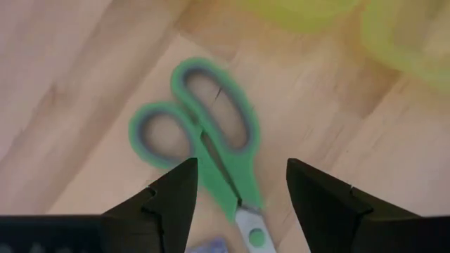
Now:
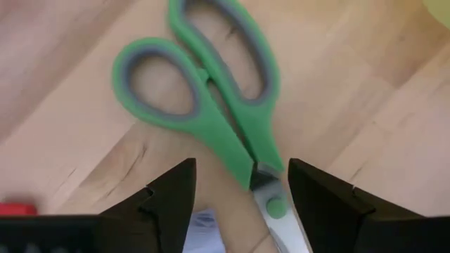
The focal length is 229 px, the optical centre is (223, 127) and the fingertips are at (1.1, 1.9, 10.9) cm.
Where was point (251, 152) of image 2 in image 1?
[236, 192]
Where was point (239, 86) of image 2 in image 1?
[227, 137]
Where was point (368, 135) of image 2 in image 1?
[343, 162]
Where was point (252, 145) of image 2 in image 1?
[237, 187]
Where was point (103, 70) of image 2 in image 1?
[123, 134]
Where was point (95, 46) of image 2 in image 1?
[117, 117]
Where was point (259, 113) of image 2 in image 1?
[244, 160]
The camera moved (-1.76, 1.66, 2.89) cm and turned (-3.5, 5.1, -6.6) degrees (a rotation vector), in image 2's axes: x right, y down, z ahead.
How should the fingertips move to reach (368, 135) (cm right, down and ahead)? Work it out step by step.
In image 1: (343, 162)
Lens distortion: small
Corrected for the turn = (343, 162) rotated by (3.5, -5.1, 6.6) degrees = (314, 158)
Disparity in x = 314 - 368 = -54 px
Pixels from centre = 314 - 223 = 91 px
Depth = (focal length * move right - pixels from centre * move ahead) / disparity = (229 * (-1.76) - 91 * 2.89) / (-54) = (-403.04 - 262.99) / (-54) = -666.03 / (-54) = 12.3 cm
Right of the camera = (x - centre x) * depth / focal length = (368 - 223) * 12.3 / 229 = 7.8 cm
Down from the camera = (y - centre y) * depth / focal length = (135 - 127) * 12.3 / 229 = 0.4 cm
Offset = (right, down, depth) - fingertips = (7.8, 0.4, 12.3) - (1.1, 1.9, 10.9) = (6.7, -1.5, 1.4) cm
Between the fingers? no
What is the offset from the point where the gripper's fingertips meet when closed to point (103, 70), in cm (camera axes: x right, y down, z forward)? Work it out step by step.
In image 1: (123, 134)
Lens distortion: small
Corrected for the turn = (123, 134) rotated by (3.5, -5.1, 6.6) degrees = (98, 107)
Disparity in y = 107 - 70 = 37 px
Pixels from centre = 107 - 127 = -20 px
Depth = (focal length * move down - pixels from centre * move ahead) / disparity = (229 * 1.66 - (-20) * 2.89) / 37 = (380.14 - (-57.8)) / 37 = 437.94 / 37 = 11.8 cm
Right of the camera = (x - centre x) * depth / focal length = (103 - 223) * 11.8 / 229 = -6.2 cm
Down from the camera = (y - centre y) * depth / focal length = (70 - 127) * 11.8 / 229 = -2.9 cm
Offset = (right, down, depth) - fingertips = (-6.2, -2.9, 11.8) - (1.1, 1.9, 10.9) = (-7.3, -4.8, 0.9) cm
Between the fingers? no
